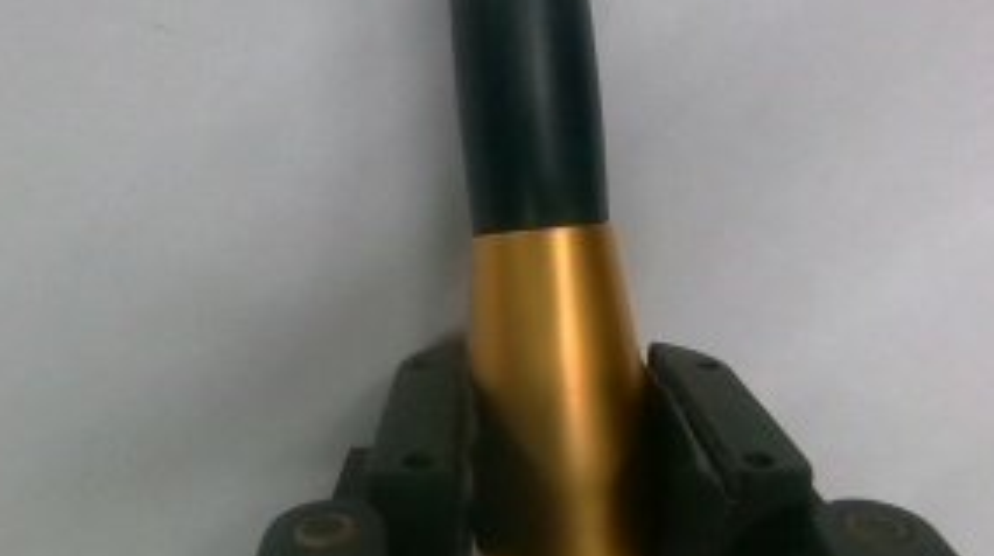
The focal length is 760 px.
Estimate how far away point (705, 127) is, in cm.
11.8
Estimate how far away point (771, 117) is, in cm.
12.1
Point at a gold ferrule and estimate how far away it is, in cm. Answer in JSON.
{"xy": [551, 337], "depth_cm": 8.1}
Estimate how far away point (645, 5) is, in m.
0.11
